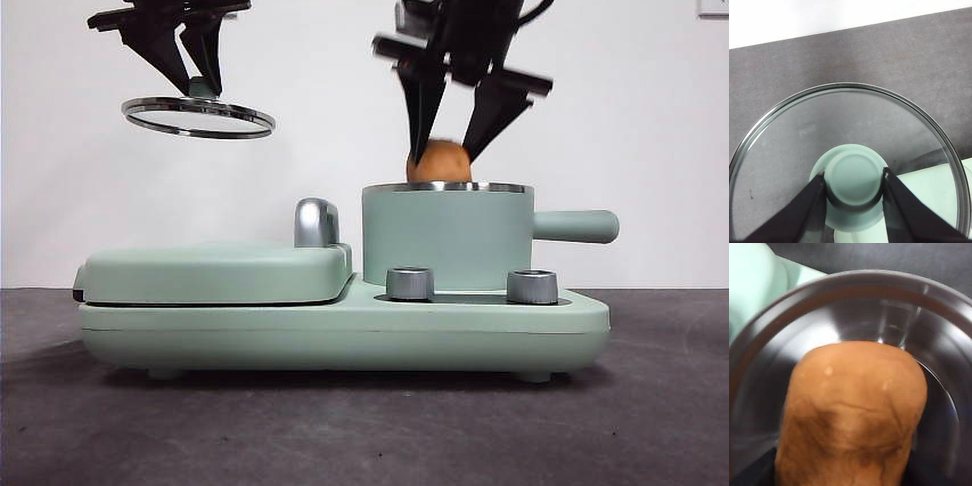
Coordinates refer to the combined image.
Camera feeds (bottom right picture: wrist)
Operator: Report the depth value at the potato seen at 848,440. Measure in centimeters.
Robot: About 9.7 cm.
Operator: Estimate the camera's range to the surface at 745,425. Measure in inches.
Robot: About 6.4 in.
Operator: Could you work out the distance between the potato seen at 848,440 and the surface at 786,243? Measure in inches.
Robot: About 10.0 in.
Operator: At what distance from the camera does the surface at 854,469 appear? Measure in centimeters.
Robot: About 9.9 cm.
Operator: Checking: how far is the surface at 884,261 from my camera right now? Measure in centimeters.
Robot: About 29.7 cm.
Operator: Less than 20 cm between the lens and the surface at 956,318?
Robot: Yep.
